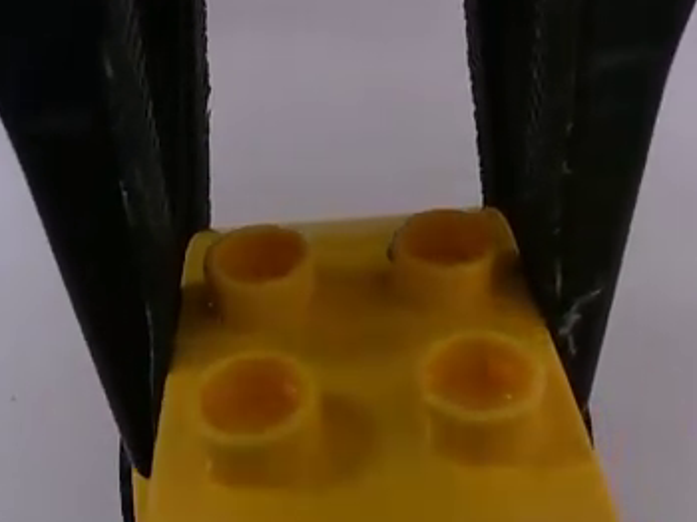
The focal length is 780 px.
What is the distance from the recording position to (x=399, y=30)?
247 mm

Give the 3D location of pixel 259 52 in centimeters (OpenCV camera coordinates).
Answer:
(-2.6, -6.2, 23.8)

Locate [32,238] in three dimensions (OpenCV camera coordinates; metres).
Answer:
(-0.068, -0.005, 0.173)

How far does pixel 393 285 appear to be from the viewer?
0.071m

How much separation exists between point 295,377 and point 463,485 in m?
0.015

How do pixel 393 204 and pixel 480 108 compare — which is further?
pixel 393 204

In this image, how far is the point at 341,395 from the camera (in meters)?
0.063

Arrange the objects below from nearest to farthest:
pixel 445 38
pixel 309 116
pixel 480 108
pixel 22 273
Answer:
pixel 480 108 < pixel 22 273 < pixel 309 116 < pixel 445 38

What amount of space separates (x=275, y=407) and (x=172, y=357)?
0.042 feet

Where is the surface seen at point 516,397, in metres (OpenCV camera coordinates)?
(0.013, 0.010, 0.059)

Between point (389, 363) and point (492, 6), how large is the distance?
0.045m

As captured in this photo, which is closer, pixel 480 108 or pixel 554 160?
pixel 554 160

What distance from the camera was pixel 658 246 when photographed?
16.5 centimetres

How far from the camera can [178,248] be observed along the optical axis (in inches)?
3.06

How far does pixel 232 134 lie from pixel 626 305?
0.351 feet

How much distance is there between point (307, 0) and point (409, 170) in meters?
0.104

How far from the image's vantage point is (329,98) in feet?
0.709

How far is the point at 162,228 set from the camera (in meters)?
0.067

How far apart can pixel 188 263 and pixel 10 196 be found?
0.125 meters

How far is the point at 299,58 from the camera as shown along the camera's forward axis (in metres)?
0.234

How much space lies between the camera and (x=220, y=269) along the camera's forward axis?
0.070m

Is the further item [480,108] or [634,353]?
[634,353]

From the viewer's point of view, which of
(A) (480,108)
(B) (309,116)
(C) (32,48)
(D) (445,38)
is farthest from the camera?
(D) (445,38)
